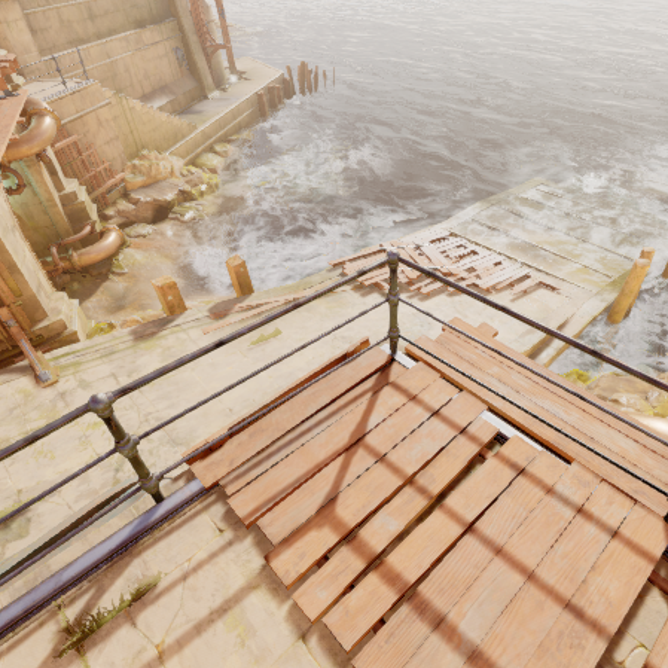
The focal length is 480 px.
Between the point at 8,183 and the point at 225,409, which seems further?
the point at 8,183

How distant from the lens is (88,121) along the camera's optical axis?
57.2ft

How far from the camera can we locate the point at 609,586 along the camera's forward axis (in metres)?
2.41

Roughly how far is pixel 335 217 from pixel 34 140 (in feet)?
35.2

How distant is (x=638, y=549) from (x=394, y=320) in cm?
217

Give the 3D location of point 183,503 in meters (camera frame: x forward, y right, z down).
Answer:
(3.12, -0.92, 1.06)

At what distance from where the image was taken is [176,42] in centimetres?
2572

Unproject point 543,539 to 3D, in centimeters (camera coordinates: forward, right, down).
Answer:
(264, 122, 119)

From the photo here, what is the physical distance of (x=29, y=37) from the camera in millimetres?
17597

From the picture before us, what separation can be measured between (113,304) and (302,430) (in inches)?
539

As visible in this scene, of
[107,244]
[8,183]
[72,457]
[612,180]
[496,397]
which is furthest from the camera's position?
[612,180]

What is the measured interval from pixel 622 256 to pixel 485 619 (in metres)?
16.5

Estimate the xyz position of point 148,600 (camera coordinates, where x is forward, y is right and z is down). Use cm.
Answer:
(273, -99, 145)

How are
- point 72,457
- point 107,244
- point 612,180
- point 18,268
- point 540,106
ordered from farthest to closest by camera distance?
point 540,106 > point 612,180 > point 107,244 > point 18,268 > point 72,457

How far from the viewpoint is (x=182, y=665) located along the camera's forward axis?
2.47 m

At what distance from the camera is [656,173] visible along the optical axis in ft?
73.1

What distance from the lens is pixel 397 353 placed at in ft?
12.9

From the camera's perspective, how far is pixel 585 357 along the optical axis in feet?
42.6

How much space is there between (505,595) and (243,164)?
2675cm

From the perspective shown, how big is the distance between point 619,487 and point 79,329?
11.2m

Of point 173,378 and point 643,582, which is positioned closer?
point 643,582

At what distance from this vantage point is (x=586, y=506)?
2.75 metres

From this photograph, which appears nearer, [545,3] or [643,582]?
[643,582]
